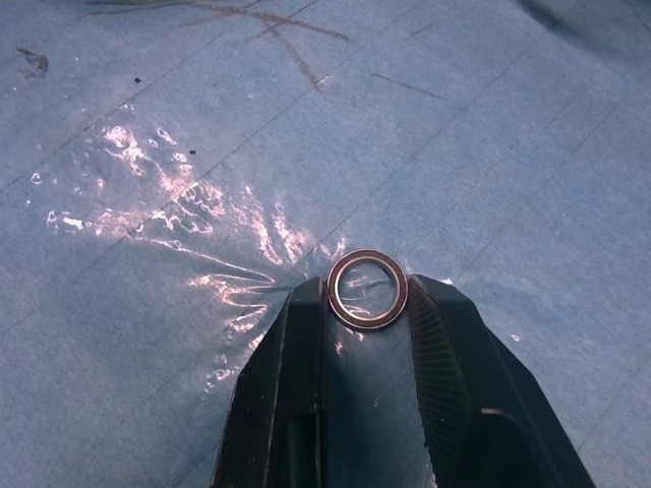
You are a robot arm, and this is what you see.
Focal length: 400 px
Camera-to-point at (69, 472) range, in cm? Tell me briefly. Estimated at 8.8 cm.
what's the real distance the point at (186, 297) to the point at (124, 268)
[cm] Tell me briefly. That's roughly 1.9 cm.
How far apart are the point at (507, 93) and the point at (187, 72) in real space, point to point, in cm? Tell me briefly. Roughly 10.4 cm in a straight line.
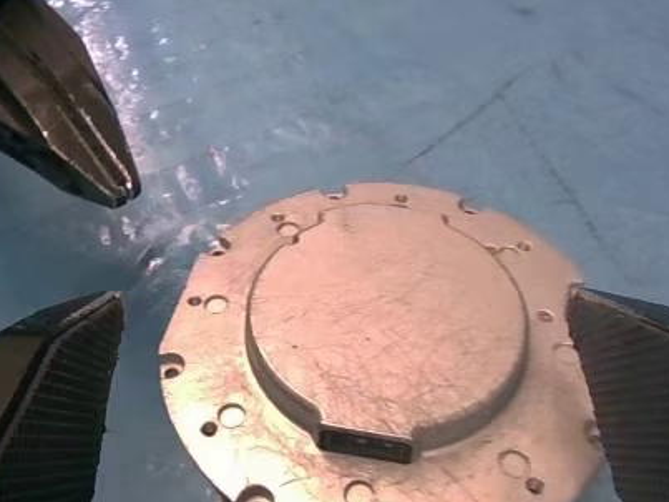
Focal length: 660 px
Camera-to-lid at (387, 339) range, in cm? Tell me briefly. Estimated at 12.1 cm.
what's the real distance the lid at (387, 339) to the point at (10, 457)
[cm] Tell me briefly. That's roughly 7.2 cm.
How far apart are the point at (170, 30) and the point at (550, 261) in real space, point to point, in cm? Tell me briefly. Roughly 21.8 cm in a straight line.
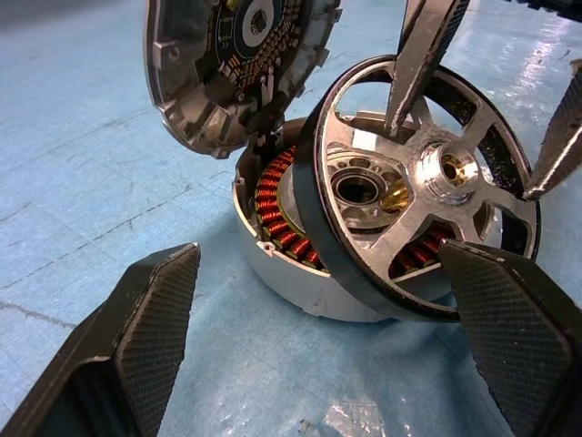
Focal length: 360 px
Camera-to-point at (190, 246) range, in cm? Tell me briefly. Estimated at 9.7 cm.
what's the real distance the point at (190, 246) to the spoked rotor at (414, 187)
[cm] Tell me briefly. That's roughly 6.5 cm.
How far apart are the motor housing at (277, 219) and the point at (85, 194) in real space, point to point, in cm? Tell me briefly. Roughly 10.2 cm in a straight line.
